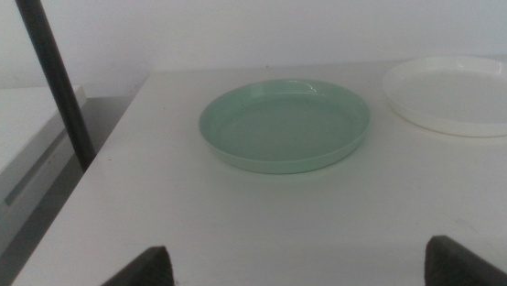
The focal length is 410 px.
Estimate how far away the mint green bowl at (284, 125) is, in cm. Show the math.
True span ≈ 18.4 cm
Opposite edges: (199, 126), (367, 126)
Apparent span = 367 − 199 = 168 px
Depth = focal length × true span ÷ apparent span = 410 × 18.4 ÷ 168 = 44.9 cm
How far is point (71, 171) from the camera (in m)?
0.52
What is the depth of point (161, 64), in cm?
62.4
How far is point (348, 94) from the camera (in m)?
0.51
